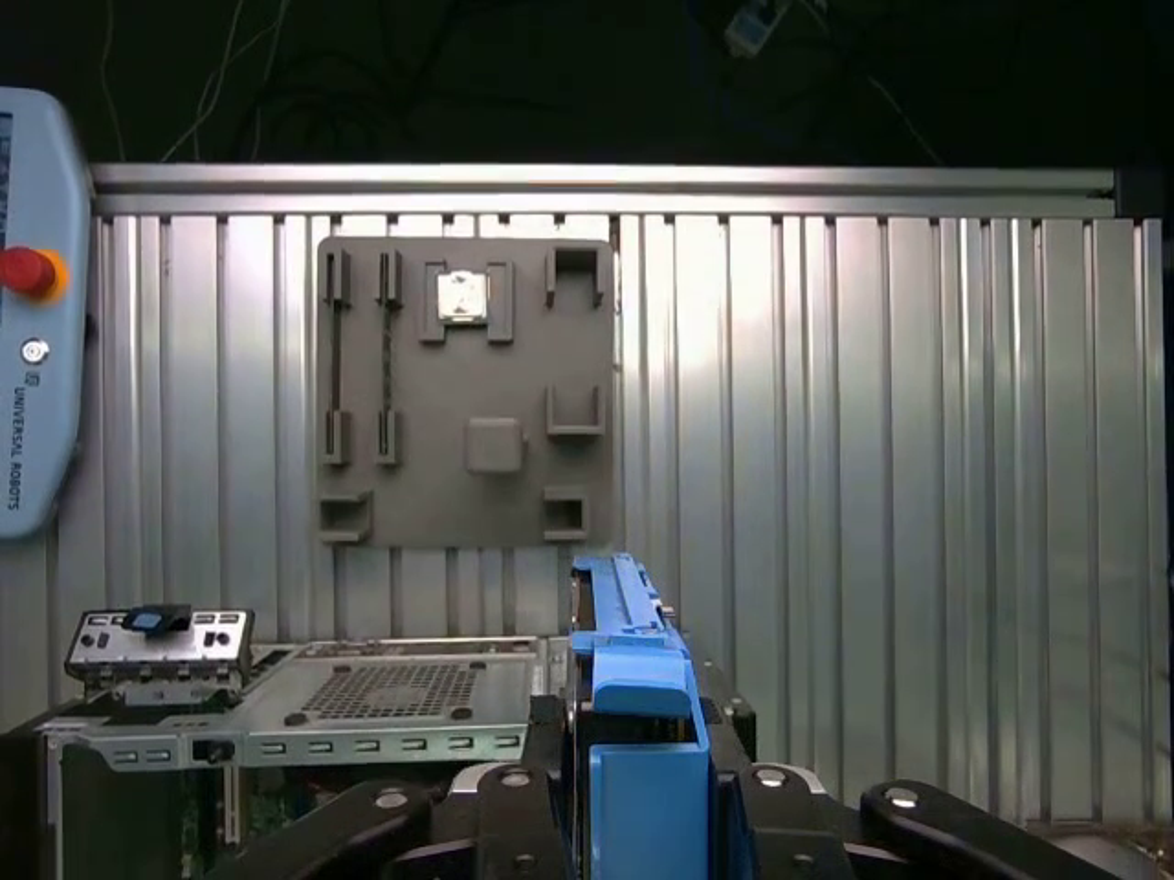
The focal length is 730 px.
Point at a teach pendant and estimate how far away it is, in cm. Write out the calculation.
Position in the image: (33, 312)
Edge pixels: (45, 94), (45, 523)
Apparent size = 523 - 94 = 429 px
Real size ≈ 28.3 cm
Distance from the camera = focal length · real size / apparent size = 730 · 28.3 / 429 = 48.2 cm
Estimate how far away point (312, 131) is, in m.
1.345
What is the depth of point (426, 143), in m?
1.354
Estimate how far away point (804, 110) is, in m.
1.391
